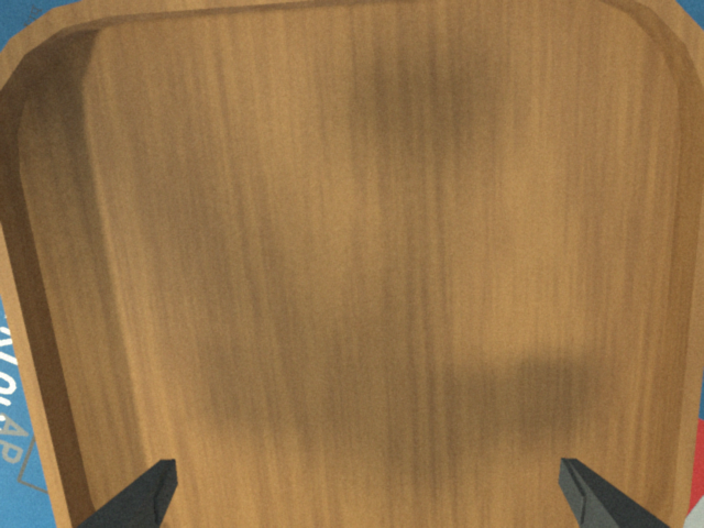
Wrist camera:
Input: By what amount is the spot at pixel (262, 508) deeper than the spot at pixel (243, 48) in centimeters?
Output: 5.4
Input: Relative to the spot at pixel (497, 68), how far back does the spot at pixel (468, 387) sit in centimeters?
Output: 3.5
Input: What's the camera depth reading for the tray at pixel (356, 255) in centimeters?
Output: 23.7
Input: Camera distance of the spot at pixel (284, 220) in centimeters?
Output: 23.3
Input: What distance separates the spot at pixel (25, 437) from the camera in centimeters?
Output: 26.8
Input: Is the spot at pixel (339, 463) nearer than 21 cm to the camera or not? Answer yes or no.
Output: No
